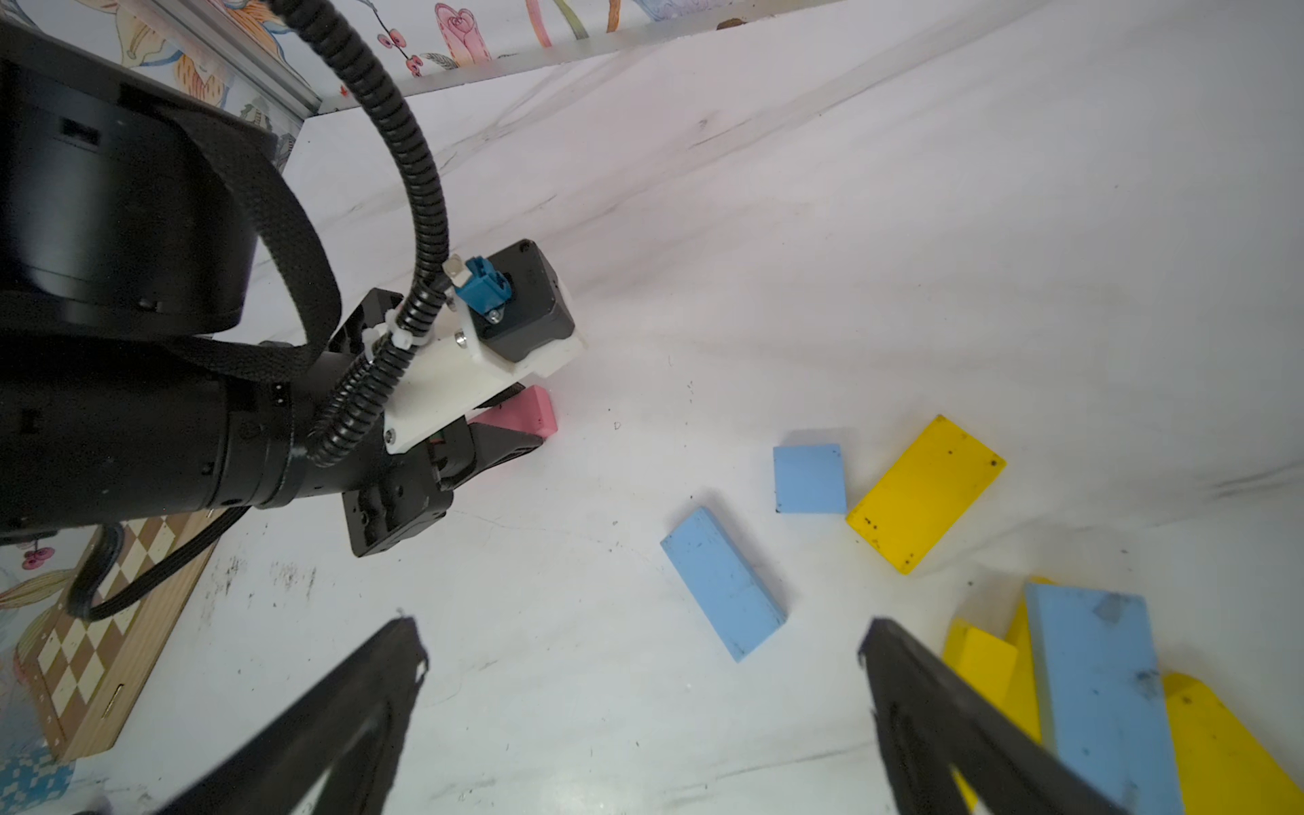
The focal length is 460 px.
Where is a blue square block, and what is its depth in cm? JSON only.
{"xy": [809, 479], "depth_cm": 21.3}
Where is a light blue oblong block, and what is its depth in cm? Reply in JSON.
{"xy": [722, 583], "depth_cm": 21.5}
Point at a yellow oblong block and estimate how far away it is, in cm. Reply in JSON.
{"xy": [924, 492], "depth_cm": 19.4}
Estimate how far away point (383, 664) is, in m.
0.084
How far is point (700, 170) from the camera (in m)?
0.304
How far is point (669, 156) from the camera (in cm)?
31.7
